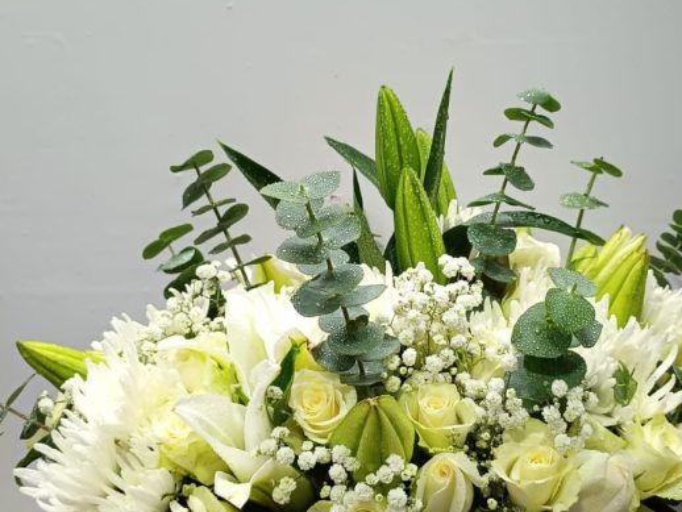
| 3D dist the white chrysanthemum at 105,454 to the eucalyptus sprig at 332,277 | 16.9 centimeters. |
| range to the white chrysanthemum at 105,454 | 72.5 centimeters. |
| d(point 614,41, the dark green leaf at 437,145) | 20.9 centimeters. |
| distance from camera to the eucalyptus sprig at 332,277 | 70.0 centimeters. |
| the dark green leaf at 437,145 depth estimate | 85.9 centimeters. |
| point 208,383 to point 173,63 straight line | 36.9 centimeters. |
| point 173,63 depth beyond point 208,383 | 25.6 centimeters. |
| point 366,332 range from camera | 71.2 centimeters. |
